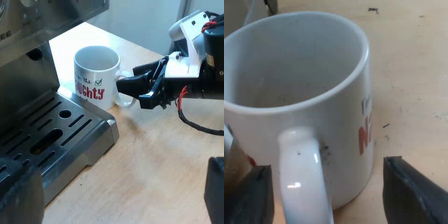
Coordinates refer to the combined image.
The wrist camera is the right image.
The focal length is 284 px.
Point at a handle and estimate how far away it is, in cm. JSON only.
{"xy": [304, 182], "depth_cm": 10.5}
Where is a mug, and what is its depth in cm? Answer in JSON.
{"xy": [288, 70], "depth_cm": 18.2}
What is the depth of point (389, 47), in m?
0.294
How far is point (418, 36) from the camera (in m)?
0.300
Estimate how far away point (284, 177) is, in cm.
10.7
